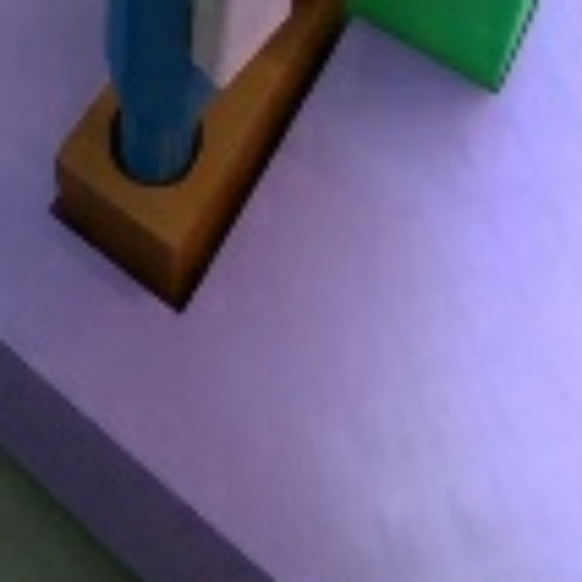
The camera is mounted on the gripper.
- farther of the surface at (13, 222) and the surface at (277, 19): surface at (13, 222)
- farther of the surface at (420, 458) and the surface at (337, 41): surface at (337, 41)
- farther of the surface at (233, 540) and the surface at (293, 19): surface at (293, 19)
- measured distance the surface at (233, 540) to the surface at (63, 304) (cm): 4.7
- estimated depth of the surface at (63, 304) (cm): 16.6
- true distance the surface at (337, 41) to the surface at (293, 19) (cm): 2.5
